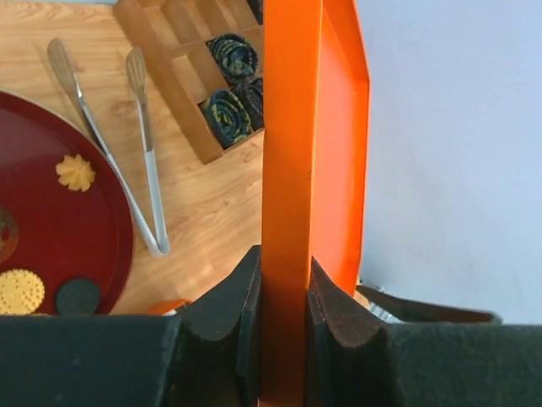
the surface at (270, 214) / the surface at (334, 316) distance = 0.039 meters
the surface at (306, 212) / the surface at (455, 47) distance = 0.666 meters
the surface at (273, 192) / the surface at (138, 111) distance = 0.482 meters
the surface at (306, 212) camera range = 0.105 meters
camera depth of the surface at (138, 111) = 0.530 meters
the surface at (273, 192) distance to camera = 0.106 meters
